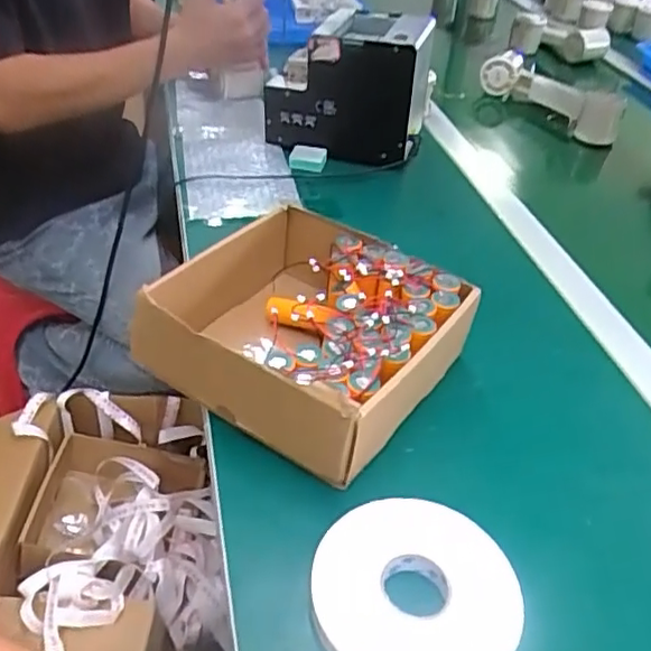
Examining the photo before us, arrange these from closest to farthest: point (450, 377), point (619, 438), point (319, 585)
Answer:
point (319, 585) < point (619, 438) < point (450, 377)

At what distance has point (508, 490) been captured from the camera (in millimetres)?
471

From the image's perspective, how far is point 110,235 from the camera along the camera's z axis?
103.5cm

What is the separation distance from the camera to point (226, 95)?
0.91 metres

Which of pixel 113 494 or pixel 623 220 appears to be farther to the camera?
pixel 623 220

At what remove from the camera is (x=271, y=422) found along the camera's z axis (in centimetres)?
45.1

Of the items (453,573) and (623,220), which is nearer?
(453,573)

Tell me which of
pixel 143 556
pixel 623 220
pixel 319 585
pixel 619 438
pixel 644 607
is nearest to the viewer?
pixel 319 585

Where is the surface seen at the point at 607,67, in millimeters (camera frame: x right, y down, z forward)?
(487, -445, 1177)

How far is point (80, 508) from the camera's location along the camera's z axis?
895 mm

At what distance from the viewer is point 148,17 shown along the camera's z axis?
1.09m

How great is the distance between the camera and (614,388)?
53.1cm

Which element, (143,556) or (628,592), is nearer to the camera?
(628,592)

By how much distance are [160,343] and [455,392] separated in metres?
0.24

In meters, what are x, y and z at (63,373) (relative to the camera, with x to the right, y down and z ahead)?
(-0.440, 0.081, 1.110)

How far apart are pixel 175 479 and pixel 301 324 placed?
44.6cm

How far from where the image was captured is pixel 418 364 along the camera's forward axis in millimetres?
455

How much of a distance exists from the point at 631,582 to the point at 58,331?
92.8 centimetres

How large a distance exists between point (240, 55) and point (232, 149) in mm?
181

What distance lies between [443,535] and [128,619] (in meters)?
0.47

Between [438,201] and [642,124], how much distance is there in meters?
0.67

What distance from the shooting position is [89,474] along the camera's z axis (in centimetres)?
91.5

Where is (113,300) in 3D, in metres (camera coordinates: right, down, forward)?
(-0.298, -0.035, 0.935)
